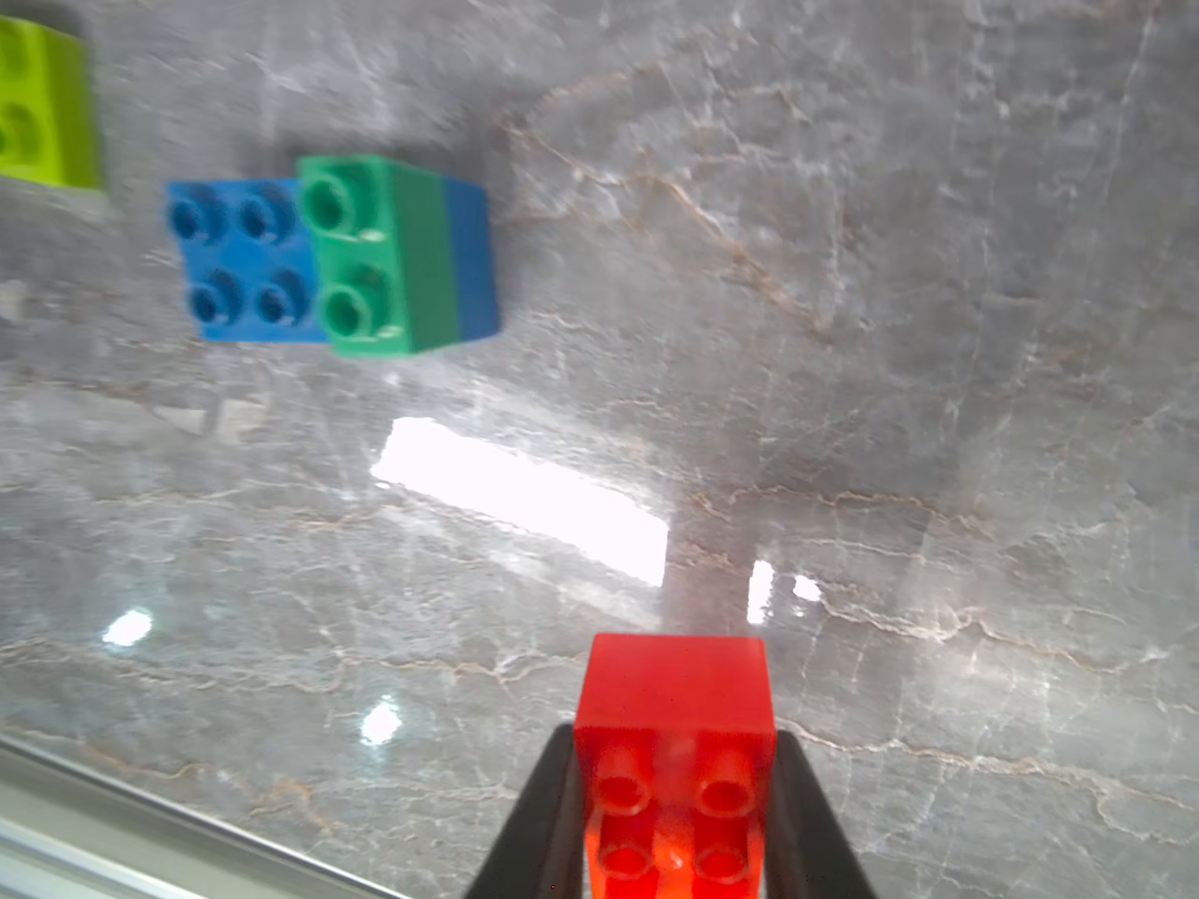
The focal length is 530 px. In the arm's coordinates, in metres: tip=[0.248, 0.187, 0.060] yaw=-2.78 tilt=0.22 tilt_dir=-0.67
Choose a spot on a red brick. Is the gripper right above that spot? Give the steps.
Red brick: at (674, 695)
Going straight down, the gripper lands at: (674, 762)
Offset right in the image ≈ 0.000 m
Offset up in the image ≈ 0.015 m
Image right, in the arm's axes = (cos(yaw), sin(yaw)) = (cos(-2.78), sin(-2.78)) = (-0.935, -0.354)
Image up, in the arm's axes = (-sin(yaw), cos(yaw)) = (0.354, -0.935)
Move = offset right * image right + offset up * image up = 0.000 * (-0.935, -0.354) + 0.015 * (0.354, -0.935) = (0.005, -0.014) m
New position = tip + move = (0.248, 0.187) + (0.005, -0.014) = (0.253, 0.173) m
Length of the move = sqrt(0.005^2 + (-0.014)^2) = 0.015 m
Lined up (within 0.02 m)? 0.015 < 0.02, so yes
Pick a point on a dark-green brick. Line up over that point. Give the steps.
Dark-green brick: at (376, 254)
Going straight down, the gripper lands at: (674, 762)
Offset right in the image ≈ -0.055 m
Offset up in the image ≈ 0.081 m
Image right, in the arm's axes = (cos(yaw), sin(yaw)) = (cos(-2.78), sin(-2.78)) = (-0.935, -0.354)
Image up, in the arm's axes = (-sin(yaw), cos(yaw)) = (0.354, -0.935)
Move = offset right * image right + offset up * image up = -0.055 * (-0.935, -0.354) + 0.081 * (0.354, -0.935) = (0.080, -0.056) m
New position = tip + move = (0.248, 0.187) + (0.080, -0.056) = (0.328, 0.131) m
Length of the move = sqrt(0.080^2 + (-0.056)^2) = 0.098 m
Lined up before moving (within 0.02 m)? 0.098 >= 0.02, so no
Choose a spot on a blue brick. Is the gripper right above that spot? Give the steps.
Blue brick: at (243, 261)
Going straight down, the gripper lands at: (674, 762)
Offset right in the image ≈ -0.100 m
Offset up in the image ≈ 0.081 m
Image right, in the arm's axes = (cos(yaw), sin(yaw)) = (cos(-2.78), sin(-2.78)) = (-0.935, -0.354)
Image up, in the arm's axes = (-sin(yaw), cos(yaw)) = (0.354, -0.935)
Move = offset right * image right + offset up * image up = -0.100 * (-0.935, -0.354) + 0.081 * (0.354, -0.935) = (0.122, -0.040) m
New position = tip + move = (0.248, 0.187) + (0.122, -0.040) = (0.370, 0.147) m
Length of the move = sqrt(0.122^2 + (-0.040)^2) = 0.128 m
Lined up (within 0.02 m)? 0.128 >= 0.02, so no
